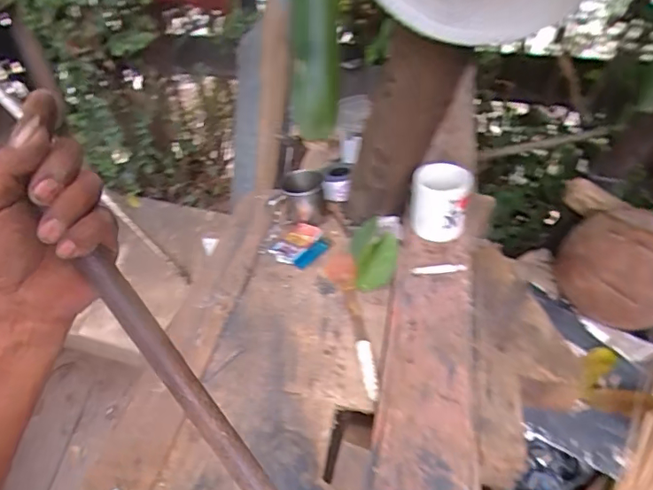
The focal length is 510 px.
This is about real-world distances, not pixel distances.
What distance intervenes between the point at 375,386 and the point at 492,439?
0.495ft

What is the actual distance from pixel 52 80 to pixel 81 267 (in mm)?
1686

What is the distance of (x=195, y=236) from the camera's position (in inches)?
67.87

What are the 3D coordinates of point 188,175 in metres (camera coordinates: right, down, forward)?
(-0.555, -0.280, 1.999)

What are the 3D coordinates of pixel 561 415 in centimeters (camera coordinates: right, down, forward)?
(42.1, 30.6, 93.2)

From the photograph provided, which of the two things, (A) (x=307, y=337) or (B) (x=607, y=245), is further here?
(B) (x=607, y=245)

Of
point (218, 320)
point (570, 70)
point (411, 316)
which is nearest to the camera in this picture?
point (411, 316)

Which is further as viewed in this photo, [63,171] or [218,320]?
[218,320]

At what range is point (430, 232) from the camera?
80.8cm

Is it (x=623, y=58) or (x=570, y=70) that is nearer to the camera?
(x=623, y=58)

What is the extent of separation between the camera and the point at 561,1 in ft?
1.538

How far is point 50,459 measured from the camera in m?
1.397

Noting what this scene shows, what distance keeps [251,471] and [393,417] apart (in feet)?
0.884

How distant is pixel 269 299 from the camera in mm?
800

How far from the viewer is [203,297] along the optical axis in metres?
0.807

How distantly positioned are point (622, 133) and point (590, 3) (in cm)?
42.6

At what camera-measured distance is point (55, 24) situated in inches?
55.42

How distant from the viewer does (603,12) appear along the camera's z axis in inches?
50.86

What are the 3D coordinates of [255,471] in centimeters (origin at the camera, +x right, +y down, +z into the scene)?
(-5.3, 16.8, 37.2)

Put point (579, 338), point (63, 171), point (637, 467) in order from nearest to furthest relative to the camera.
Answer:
point (63, 171)
point (637, 467)
point (579, 338)

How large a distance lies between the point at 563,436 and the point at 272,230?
63.2 centimetres

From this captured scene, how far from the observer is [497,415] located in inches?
23.19

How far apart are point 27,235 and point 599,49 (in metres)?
1.540
